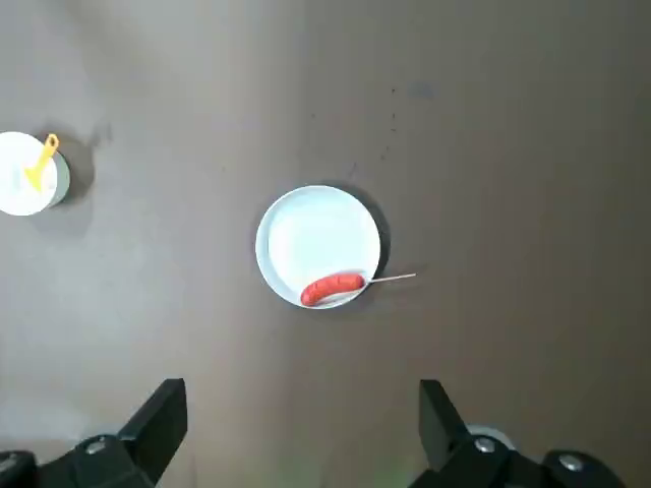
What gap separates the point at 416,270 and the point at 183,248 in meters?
0.36

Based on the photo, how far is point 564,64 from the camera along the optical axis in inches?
21.78

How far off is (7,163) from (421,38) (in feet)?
2.10

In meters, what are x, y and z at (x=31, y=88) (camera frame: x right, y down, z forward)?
(-0.447, -0.237, 0.591)

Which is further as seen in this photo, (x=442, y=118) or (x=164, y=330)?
(x=164, y=330)

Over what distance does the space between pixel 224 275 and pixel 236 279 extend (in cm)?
2.0

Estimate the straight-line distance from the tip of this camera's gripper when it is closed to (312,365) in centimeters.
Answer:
48.9

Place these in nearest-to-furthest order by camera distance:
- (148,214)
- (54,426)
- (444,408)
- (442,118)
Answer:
(444,408), (442,118), (148,214), (54,426)

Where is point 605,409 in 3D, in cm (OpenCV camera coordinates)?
(43.7, 25.6, 61.2)

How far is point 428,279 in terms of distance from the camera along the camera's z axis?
600 millimetres

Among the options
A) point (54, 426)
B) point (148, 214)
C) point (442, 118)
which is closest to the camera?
point (442, 118)

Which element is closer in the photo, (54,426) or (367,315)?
(367,315)

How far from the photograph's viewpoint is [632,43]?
1.791 ft

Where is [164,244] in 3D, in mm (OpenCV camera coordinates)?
(-253, -2, 611)

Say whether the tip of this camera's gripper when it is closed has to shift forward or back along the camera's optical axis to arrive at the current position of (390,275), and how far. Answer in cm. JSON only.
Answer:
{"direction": "forward", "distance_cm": 44.6}

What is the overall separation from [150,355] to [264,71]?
0.48 m

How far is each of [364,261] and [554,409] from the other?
383 mm

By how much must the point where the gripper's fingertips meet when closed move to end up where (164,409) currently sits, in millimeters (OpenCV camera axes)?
(-41, -5, -37)

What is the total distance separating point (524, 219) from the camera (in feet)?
1.91

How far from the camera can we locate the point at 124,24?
573mm

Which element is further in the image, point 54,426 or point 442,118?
point 54,426

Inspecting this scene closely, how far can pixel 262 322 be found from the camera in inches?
24.40

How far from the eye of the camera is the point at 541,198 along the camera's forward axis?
57.8 cm

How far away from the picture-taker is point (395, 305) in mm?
607

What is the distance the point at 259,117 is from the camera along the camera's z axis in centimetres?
58.1

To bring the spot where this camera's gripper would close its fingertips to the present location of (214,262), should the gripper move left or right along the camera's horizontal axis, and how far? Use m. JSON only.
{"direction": "left", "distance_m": 0.166}

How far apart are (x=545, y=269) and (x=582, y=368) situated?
16.9cm
